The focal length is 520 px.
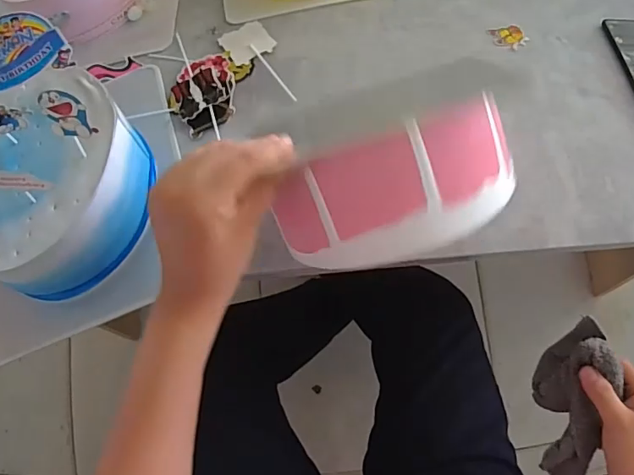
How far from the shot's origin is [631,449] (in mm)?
311

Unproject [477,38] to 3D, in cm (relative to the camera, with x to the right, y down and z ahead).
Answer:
(17.3, -22.7, 53.4)

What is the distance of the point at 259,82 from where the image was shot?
530 millimetres

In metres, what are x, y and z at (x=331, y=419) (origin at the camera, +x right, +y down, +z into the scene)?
(0.021, 0.321, 0.882)

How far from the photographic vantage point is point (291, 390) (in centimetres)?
89.1

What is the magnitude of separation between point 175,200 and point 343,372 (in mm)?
671

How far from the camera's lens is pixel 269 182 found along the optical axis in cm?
28.9

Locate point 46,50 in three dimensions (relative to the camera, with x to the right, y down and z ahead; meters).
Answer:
(-0.252, -0.174, 0.411)

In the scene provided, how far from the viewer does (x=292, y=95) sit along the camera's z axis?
1.711ft

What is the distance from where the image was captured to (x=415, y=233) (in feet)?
1.029

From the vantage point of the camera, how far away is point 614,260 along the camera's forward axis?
0.883 metres

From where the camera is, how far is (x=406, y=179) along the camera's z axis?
299 millimetres

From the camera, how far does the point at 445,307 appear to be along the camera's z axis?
0.617m
